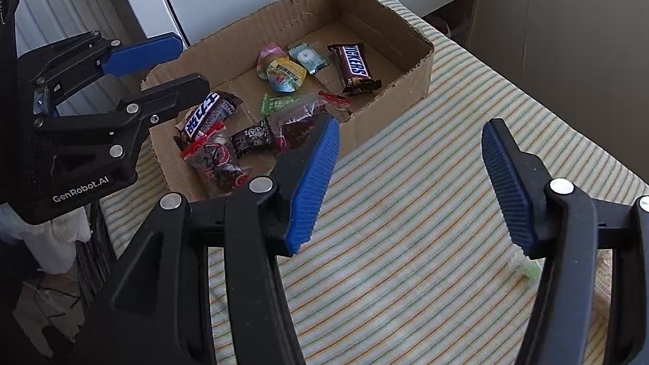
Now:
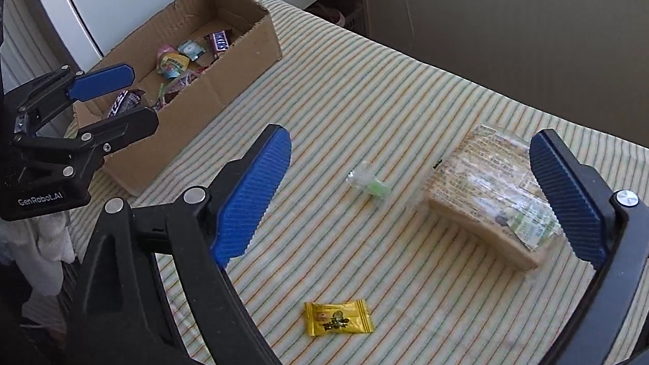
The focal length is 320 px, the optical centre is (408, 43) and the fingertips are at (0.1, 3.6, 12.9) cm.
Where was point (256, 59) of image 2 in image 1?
[406, 97]
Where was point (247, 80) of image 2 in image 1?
[388, 119]
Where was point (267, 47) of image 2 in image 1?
[420, 85]
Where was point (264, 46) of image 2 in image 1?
[418, 84]
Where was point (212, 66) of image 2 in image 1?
[365, 108]
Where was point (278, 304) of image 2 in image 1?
out of view
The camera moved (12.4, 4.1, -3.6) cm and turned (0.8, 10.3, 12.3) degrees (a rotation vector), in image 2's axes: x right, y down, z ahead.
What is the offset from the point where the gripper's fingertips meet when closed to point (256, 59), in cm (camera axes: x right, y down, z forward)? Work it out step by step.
Same point in image 1: (406, 97)
Lens distortion: too large to triangulate
Estimated depth ≈ 32.2 cm
Right of the camera ≈ -16.5 cm
Down from the camera ≈ 1.7 cm
Offset = (right, down, depth) − fingertips = (-16.5, 1.7, 32.2) − (0.1, 3.6, 12.9) = (-16.6, -1.9, 19.3) cm
Between the fingers? no
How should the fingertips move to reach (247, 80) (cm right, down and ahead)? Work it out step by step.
Same point in image 1: (388, 119)
Lens distortion: too large to triangulate
Estimated depth ≈ 31.8 cm
Right of the camera ≈ -17.6 cm
Down from the camera ≈ 4.1 cm
Offset = (right, down, depth) − fingertips = (-17.6, 4.1, 31.8) − (0.1, 3.6, 12.9) = (-17.7, 0.5, 18.9) cm
Between the fingers? no
